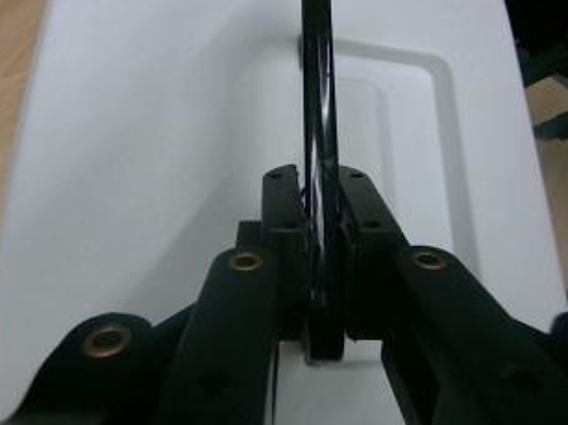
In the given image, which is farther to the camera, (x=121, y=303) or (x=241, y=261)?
(x=121, y=303)

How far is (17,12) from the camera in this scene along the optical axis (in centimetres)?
27.7

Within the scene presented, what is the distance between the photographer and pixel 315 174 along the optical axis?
0.324ft

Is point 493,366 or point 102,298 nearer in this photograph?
point 493,366

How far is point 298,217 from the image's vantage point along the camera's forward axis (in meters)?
0.089

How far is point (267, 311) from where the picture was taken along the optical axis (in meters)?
0.064

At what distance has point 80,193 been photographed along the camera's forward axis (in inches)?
4.97

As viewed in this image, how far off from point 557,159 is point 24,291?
39.0 cm

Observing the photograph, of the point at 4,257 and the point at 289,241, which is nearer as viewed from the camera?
the point at 289,241

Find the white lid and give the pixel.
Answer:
(150, 128)

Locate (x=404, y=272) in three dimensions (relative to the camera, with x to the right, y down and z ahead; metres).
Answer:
(0.022, 0.011, 0.073)

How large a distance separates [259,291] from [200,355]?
17 millimetres

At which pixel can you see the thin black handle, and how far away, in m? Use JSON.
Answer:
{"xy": [319, 80], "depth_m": 0.102}

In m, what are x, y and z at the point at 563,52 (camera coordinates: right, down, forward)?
(0.179, -0.103, 0.255)

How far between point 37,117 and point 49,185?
0.023 meters

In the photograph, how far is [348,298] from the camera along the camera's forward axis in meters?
0.087

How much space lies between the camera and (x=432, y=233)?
0.524ft

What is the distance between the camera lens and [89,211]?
0.126 metres

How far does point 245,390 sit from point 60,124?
11.6 cm
